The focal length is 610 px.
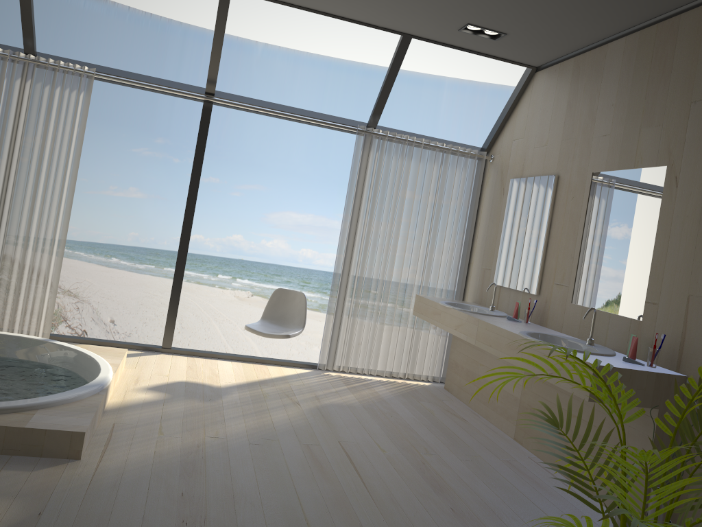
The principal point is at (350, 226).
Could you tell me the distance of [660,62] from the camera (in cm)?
352

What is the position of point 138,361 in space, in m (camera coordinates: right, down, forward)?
(-1.57, 0.99, 4.50)

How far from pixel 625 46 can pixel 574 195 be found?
3.27ft

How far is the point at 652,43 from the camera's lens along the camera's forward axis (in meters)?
3.61

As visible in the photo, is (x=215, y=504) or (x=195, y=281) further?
(x=195, y=281)

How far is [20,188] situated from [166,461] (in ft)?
8.82

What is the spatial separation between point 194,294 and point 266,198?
295 centimetres

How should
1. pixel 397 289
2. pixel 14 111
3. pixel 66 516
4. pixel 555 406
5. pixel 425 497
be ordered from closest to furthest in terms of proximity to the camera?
pixel 66 516 → pixel 425 497 → pixel 555 406 → pixel 14 111 → pixel 397 289

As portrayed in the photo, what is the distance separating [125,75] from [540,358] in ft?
13.5

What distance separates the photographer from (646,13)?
3569mm

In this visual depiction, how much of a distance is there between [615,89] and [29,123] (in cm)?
411

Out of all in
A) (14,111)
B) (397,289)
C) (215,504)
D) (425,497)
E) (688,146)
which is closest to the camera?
(215,504)

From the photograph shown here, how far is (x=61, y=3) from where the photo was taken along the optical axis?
1327 cm

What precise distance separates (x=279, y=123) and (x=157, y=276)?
4.79 meters

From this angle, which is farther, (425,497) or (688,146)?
(688,146)

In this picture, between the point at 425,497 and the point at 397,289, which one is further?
the point at 397,289

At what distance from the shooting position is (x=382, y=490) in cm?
291

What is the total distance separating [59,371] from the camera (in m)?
3.86

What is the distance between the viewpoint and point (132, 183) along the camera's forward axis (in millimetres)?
14325

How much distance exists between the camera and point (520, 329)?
383cm

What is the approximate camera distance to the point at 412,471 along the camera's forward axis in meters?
3.23

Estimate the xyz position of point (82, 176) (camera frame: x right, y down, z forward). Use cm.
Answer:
(-611, -115, 1381)

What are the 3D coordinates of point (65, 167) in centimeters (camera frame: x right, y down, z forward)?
(-216, -45, 458)
